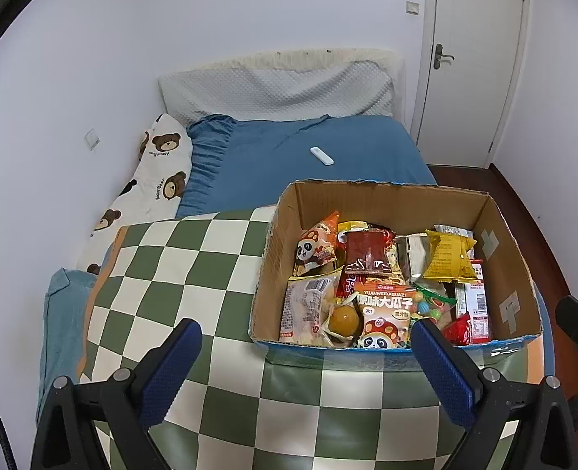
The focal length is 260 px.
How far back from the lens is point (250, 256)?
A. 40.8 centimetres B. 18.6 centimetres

A.

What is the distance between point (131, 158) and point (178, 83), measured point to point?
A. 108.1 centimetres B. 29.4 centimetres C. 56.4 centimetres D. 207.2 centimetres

C.

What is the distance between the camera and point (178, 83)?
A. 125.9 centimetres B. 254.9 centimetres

A.

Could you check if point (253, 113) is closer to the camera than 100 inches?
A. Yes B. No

A.

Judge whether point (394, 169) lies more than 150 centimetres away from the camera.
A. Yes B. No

B.

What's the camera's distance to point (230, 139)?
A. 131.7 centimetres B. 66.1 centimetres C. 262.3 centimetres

A.

